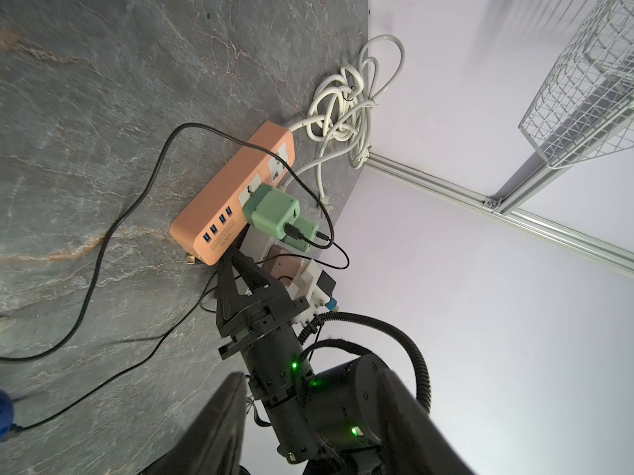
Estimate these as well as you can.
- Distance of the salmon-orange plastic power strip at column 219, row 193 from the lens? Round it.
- 25 centimeters.
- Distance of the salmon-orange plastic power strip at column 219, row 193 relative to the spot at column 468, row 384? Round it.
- 78 centimeters.
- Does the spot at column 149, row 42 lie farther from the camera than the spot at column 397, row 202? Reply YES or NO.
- NO.
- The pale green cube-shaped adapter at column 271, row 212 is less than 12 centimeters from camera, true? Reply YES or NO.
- NO.
